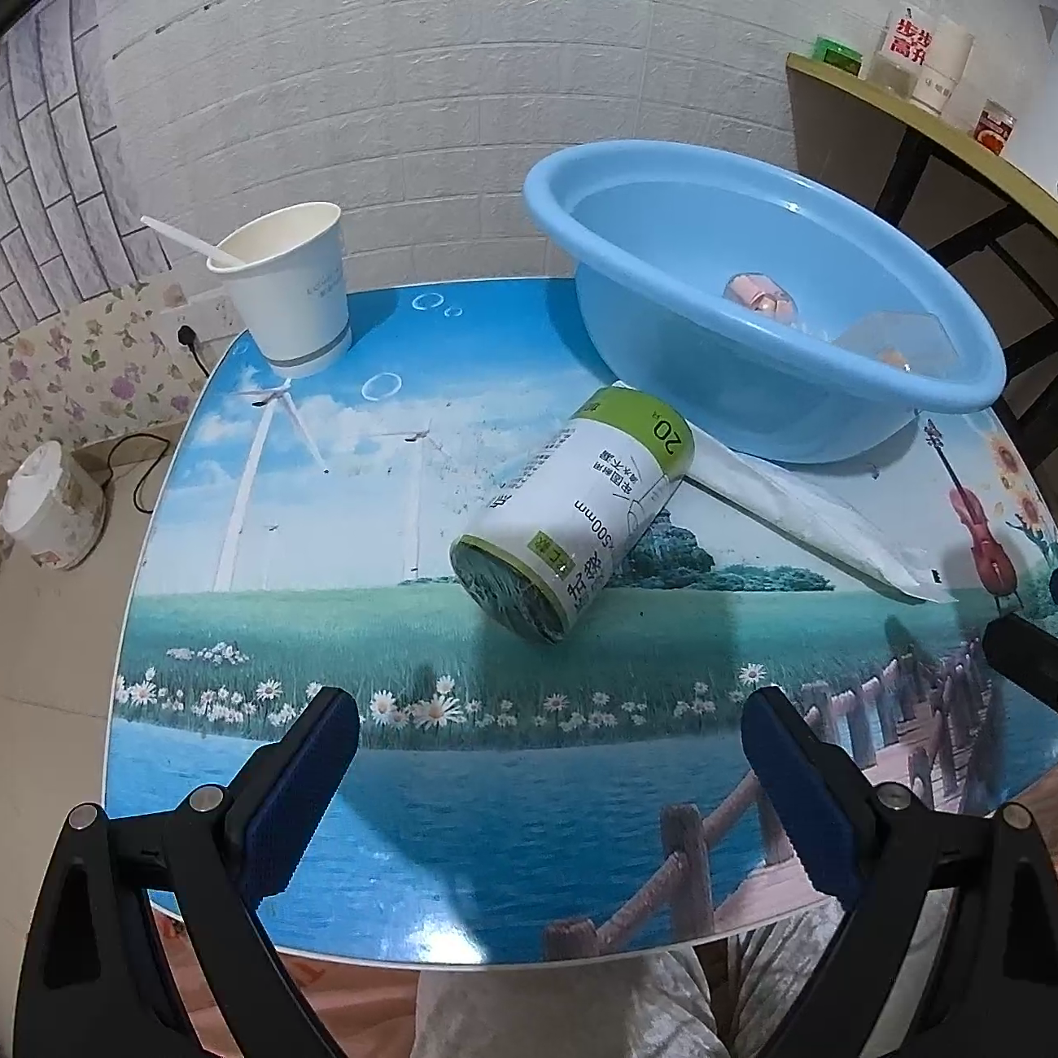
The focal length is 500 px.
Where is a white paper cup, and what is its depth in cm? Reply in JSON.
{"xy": [290, 291], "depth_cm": 19.3}
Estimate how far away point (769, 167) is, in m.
0.243
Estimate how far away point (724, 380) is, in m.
0.175
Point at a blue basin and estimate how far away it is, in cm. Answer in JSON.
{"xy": [657, 225], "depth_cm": 26.6}
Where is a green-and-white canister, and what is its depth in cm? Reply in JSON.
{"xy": [548, 541], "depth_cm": 14.4}
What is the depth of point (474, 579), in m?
0.163
